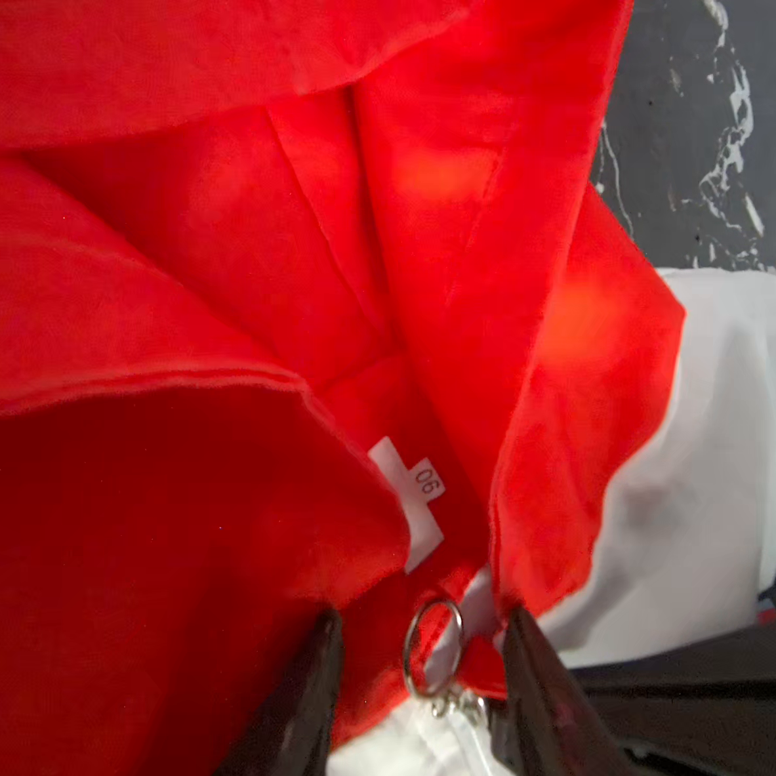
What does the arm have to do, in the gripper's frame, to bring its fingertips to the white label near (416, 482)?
Left: 0.003 m, up: 0.025 m, forward: 0.016 m
